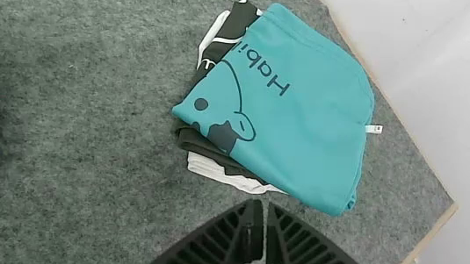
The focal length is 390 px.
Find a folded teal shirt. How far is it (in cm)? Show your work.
Pixel: (290, 107)
Edges: (224, 57), (361, 156)
Apparent size = sqrt((361 - 224)^2 + (156 - 57)^2) = 169 px
True size: about 13.9 cm
Distance = focal length * true size / apparent size = 390 * 13.9 / 169 = 32.1 cm
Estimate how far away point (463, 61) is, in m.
0.456
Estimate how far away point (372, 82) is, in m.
0.500
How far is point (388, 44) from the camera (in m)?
0.503
